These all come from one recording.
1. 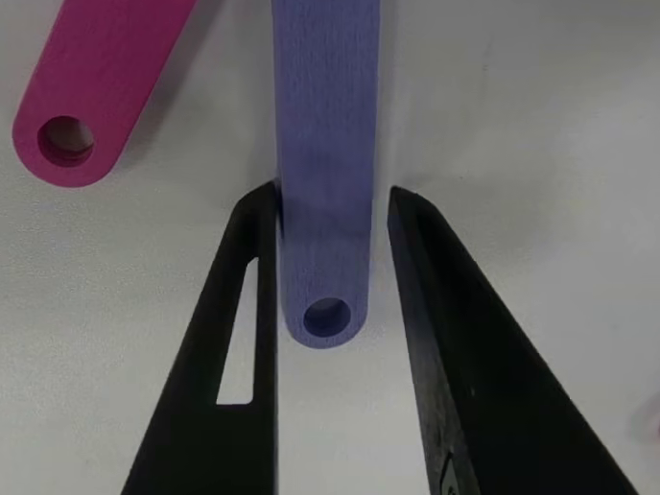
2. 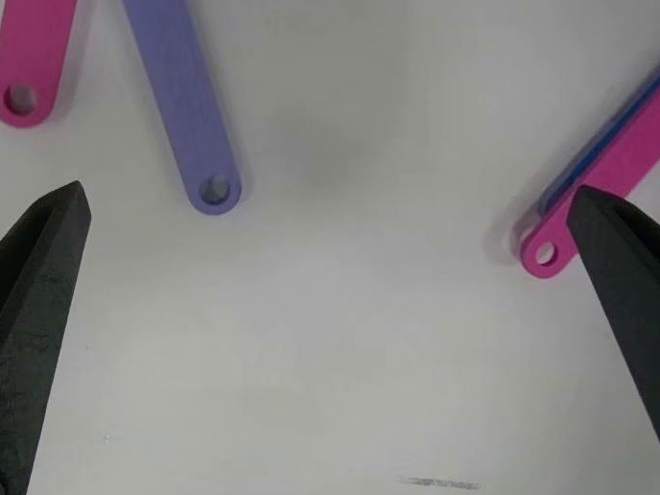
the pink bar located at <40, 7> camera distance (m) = 0.171
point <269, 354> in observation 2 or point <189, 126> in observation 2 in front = point <189, 126> in observation 2
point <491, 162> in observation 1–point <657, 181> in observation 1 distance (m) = 0.039
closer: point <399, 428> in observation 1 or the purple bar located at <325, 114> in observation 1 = purple bar located at <325, 114> in observation 1
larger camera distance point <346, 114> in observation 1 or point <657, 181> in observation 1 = point <657, 181> in observation 1
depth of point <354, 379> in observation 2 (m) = 0.238
